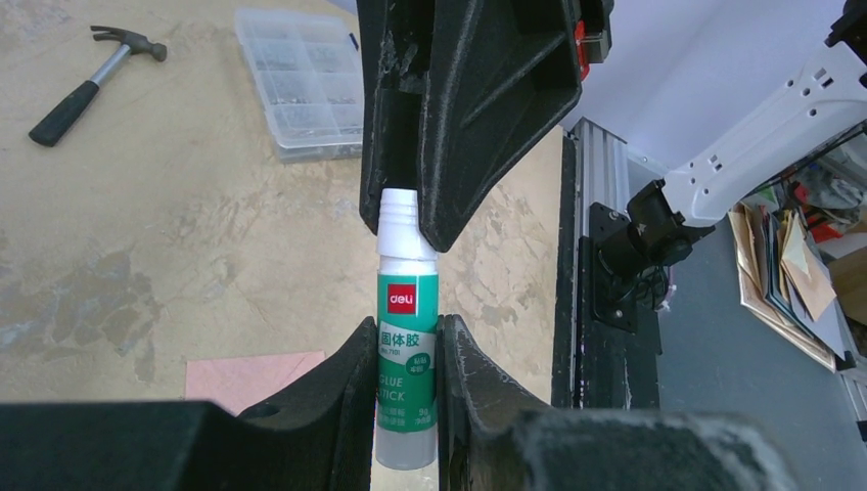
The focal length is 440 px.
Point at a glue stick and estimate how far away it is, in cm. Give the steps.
Position in the image: (407, 291)
Edges: (379, 329), (435, 329)
Size in the image = 435 − 379 = 56 px
True size ≈ 1.7 cm
Depth = focal length × true size / size in the image = 440 × 1.7 / 56 = 13.4 cm
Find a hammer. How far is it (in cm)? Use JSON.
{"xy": [55, 123], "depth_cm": 39.1}
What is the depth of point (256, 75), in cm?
47.9
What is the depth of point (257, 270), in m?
0.412
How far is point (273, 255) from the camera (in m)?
0.427
